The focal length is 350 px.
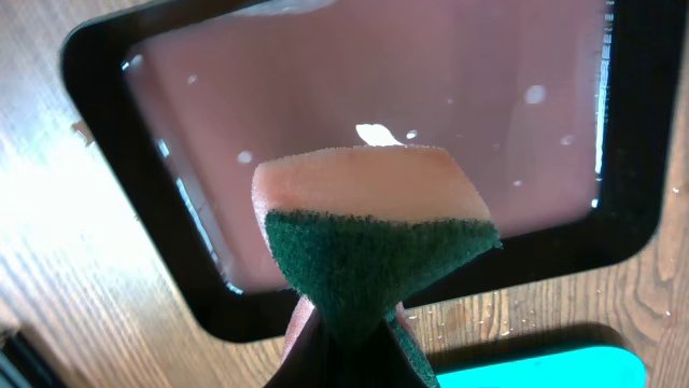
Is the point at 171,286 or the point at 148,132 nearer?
the point at 148,132

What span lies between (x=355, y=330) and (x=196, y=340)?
0.243 meters

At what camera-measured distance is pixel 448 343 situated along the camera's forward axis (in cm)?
27.9

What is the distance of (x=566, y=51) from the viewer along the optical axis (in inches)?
7.27

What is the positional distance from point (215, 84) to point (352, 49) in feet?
0.247

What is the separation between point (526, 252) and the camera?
0.219 metres

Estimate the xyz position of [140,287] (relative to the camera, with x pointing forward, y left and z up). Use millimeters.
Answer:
(245, 145, -65)

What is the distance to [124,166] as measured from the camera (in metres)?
0.174

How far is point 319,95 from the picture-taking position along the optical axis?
19.1 centimetres

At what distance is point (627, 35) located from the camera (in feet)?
0.573

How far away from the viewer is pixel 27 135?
19.8 centimetres

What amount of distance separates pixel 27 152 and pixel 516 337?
360mm

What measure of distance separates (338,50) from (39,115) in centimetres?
17.1

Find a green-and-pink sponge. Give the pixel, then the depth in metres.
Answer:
(378, 237), 0.073 metres

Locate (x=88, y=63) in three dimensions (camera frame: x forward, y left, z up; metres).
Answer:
(0.158, 0.118, 0.061)

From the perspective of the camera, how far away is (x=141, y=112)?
190 millimetres

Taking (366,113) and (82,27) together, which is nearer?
(82,27)

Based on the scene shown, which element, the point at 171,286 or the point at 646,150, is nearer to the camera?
the point at 646,150
